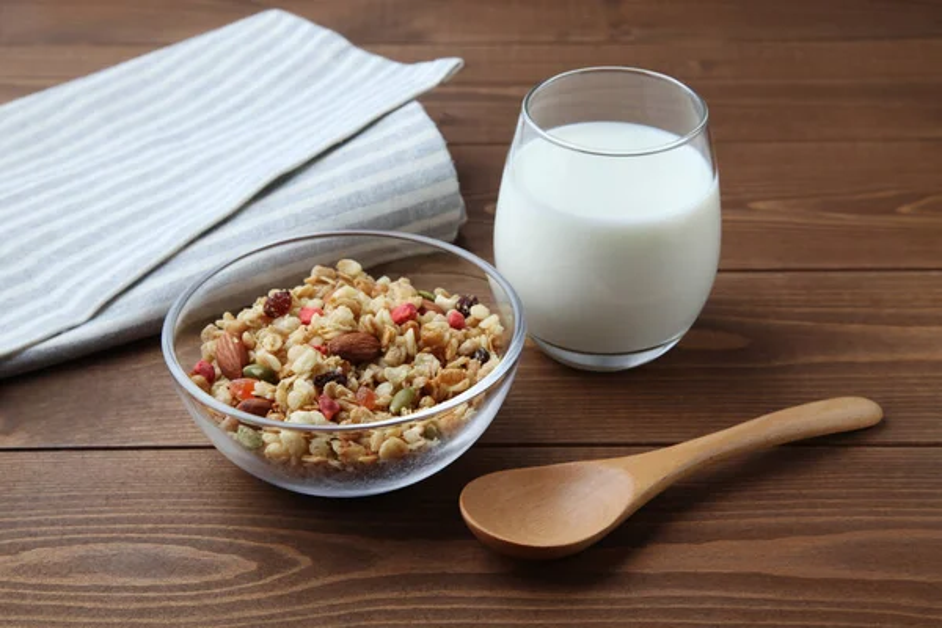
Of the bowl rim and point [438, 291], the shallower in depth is the bowl rim.
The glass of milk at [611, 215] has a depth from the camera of 64.1 cm.
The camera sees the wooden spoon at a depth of 61.4 cm.
